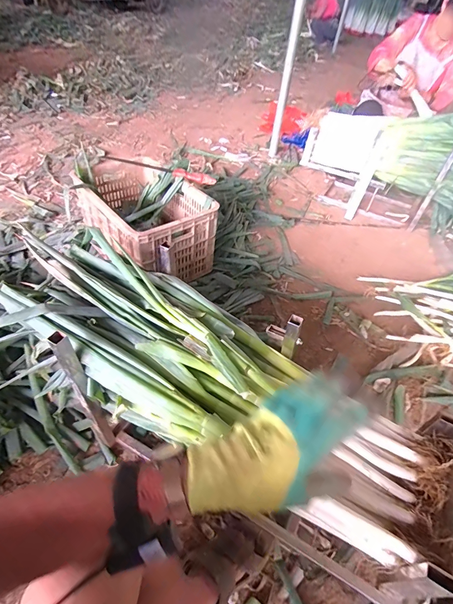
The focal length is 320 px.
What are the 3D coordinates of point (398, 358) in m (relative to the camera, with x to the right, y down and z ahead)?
(0.613, 0.201, 1.151)

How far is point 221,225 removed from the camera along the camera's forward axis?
1.530 m

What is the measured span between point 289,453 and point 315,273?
124.9cm

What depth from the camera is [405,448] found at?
0.635 metres

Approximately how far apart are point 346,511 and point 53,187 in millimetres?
2055

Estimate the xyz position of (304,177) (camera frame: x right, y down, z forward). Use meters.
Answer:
(0.518, -0.833, 2.157)

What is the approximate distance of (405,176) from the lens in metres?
1.664

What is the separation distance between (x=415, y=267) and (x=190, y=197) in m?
1.118

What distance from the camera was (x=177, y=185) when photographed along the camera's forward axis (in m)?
1.350

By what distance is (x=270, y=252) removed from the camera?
1.516 metres

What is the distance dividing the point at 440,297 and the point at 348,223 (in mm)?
657

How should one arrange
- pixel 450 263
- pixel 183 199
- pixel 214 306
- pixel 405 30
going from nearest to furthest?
pixel 214 306, pixel 183 199, pixel 450 263, pixel 405 30

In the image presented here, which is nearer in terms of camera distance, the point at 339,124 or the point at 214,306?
the point at 214,306

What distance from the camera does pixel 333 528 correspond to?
578mm

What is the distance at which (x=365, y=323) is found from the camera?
4.162 feet

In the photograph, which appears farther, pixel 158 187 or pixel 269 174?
pixel 269 174

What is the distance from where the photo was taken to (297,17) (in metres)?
1.901

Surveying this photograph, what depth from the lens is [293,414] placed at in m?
0.327

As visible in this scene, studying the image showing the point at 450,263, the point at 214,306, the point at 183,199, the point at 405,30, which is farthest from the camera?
the point at 405,30

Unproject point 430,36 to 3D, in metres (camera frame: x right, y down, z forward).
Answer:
(1.207, -1.570, 1.915)

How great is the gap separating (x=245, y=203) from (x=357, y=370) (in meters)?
1.084

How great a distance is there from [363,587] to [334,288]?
40.60 inches

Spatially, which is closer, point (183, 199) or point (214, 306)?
point (214, 306)
